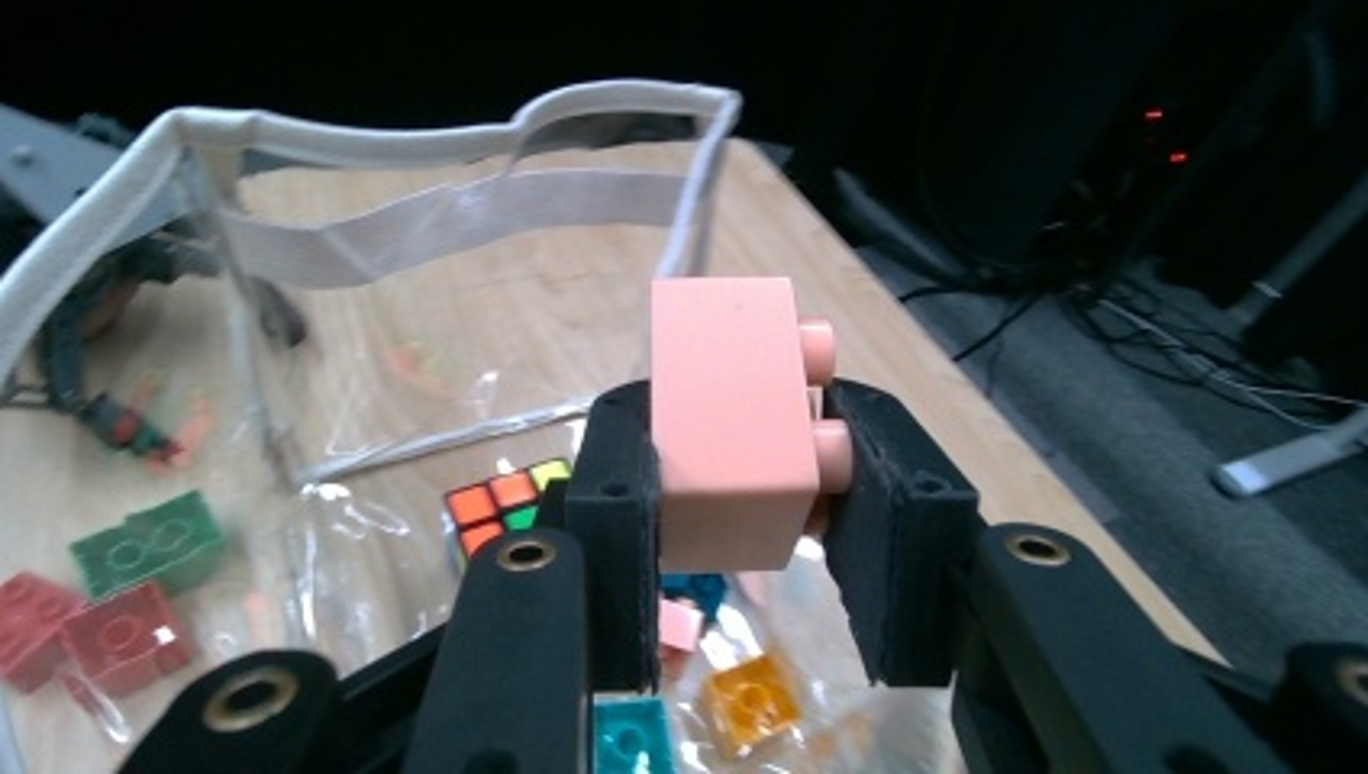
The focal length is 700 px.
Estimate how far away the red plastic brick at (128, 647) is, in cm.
28.0
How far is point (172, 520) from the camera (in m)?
0.30
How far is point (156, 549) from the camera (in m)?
0.29
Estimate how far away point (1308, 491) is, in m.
1.47
